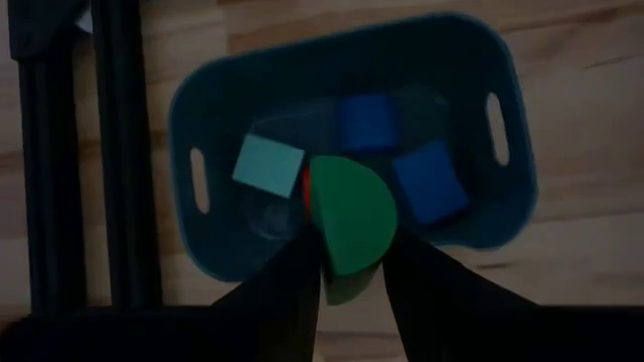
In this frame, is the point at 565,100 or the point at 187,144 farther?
the point at 565,100

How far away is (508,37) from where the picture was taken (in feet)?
0.633

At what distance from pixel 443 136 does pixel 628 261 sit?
0.123 meters

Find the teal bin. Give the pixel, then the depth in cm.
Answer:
(493, 215), 14.9 cm

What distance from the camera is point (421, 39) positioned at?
5.96 inches

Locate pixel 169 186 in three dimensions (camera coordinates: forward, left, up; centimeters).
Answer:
(21.5, 10.3, -0.2)

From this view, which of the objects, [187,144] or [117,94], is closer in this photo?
[187,144]

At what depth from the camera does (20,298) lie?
22.1 centimetres

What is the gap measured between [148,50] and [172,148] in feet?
0.370

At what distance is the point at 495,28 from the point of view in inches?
7.64

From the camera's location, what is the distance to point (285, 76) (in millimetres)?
169

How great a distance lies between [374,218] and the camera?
84 mm

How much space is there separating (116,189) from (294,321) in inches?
7.43

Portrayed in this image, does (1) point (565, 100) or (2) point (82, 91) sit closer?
(1) point (565, 100)

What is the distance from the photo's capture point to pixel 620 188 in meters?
0.181

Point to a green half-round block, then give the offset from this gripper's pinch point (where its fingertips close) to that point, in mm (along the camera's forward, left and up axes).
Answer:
(347, 215), offset (-26, 4, 11)

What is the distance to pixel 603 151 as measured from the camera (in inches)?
7.22

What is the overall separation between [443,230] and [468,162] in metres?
0.041

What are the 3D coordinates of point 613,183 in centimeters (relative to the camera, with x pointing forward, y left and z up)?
(18.2, -16.3, 0.0)

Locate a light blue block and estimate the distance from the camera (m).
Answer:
(269, 166), 0.185 m
